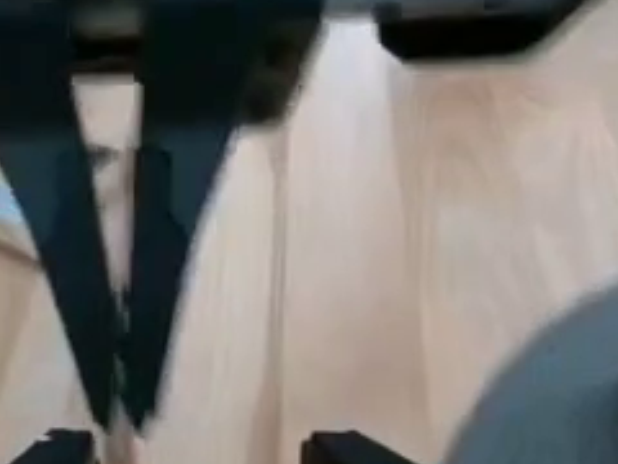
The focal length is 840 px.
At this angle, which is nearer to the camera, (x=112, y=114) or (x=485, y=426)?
(x=485, y=426)

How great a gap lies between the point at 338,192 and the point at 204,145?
218 millimetres

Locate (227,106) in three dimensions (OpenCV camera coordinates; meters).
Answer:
(-0.014, -0.021, 0.144)

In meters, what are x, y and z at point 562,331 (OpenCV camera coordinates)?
(0.083, 0.034, 0.309)

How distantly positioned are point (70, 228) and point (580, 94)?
33.8cm

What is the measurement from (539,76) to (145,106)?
33.4 cm

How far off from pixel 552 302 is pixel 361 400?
0.084 metres

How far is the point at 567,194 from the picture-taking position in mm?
372

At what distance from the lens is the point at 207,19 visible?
0.137 m

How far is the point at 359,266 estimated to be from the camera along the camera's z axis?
1.072 ft

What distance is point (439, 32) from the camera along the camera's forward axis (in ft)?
0.591

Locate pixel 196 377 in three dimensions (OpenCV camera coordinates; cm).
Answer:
(-3.7, 4.8, 27.8)

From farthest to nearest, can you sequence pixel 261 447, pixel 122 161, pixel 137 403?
pixel 122 161 → pixel 261 447 → pixel 137 403

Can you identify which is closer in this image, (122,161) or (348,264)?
(348,264)

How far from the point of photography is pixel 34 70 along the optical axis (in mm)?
135

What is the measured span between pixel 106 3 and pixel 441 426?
0.179m

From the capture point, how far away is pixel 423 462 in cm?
26.1

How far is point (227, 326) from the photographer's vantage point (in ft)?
0.976

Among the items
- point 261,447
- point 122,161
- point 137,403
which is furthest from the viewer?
point 122,161

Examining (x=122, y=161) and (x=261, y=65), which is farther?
(x=122, y=161)

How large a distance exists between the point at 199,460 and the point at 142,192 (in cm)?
13.4

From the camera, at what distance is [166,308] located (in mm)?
143

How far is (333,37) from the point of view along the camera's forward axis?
46.5cm
